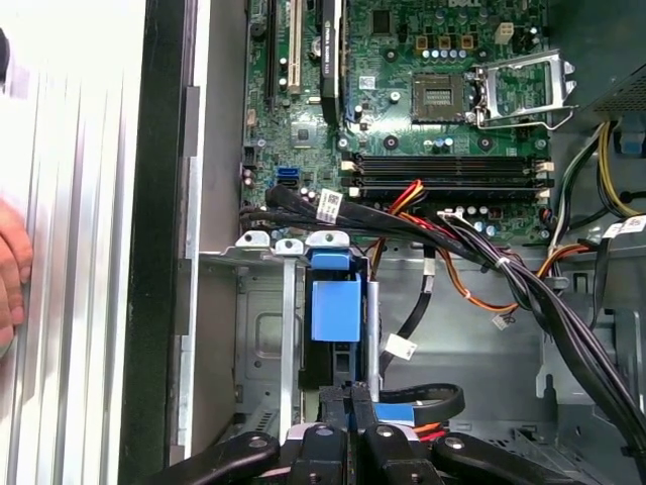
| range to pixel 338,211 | 247 mm |
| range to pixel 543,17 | 324 mm |
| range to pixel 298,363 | 178 mm |
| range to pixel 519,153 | 315 mm |
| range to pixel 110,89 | 356 mm |
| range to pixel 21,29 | 368 mm |
